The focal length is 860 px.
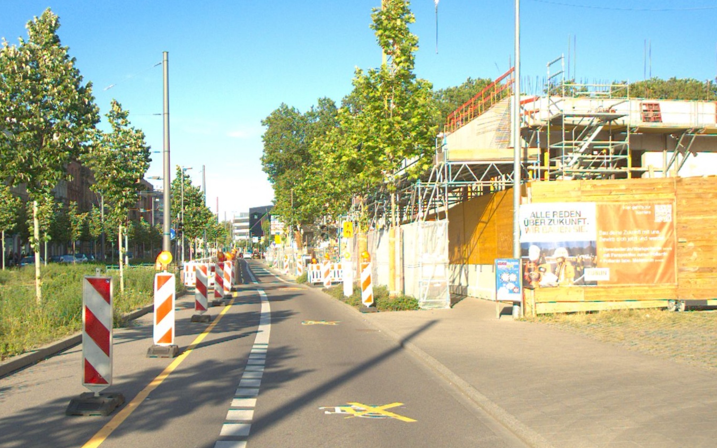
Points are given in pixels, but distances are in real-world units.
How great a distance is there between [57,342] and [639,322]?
10276mm

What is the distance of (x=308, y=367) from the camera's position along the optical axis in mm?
11451

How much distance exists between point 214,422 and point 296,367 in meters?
3.90

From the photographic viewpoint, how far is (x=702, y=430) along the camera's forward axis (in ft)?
22.9

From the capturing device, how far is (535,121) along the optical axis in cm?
3401

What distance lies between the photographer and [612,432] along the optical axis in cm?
704

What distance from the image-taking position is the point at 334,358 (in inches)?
493

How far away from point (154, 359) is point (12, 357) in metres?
1.96

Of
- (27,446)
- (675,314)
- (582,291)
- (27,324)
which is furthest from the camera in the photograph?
(582,291)

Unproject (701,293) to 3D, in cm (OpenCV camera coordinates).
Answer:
(733, 144, 1872)

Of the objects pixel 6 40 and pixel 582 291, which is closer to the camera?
pixel 6 40

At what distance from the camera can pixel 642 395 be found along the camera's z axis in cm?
872

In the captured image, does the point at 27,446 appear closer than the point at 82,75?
Yes

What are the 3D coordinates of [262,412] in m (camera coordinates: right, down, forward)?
(-0.92, 1.72, 8.11)

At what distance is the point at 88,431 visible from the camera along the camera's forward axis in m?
7.07

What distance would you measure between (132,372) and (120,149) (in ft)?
58.2

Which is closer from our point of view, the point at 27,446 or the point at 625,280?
the point at 27,446

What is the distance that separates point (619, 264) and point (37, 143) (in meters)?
12.5

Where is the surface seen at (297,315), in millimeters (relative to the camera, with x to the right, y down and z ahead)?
(-1541, 2188, 21410)

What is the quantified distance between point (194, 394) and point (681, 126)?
3104 centimetres

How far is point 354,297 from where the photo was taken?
26.4 metres

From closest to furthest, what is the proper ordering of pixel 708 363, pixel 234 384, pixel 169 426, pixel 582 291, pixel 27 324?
pixel 169 426 < pixel 234 384 < pixel 708 363 < pixel 27 324 < pixel 582 291

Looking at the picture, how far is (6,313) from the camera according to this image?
17.1 metres
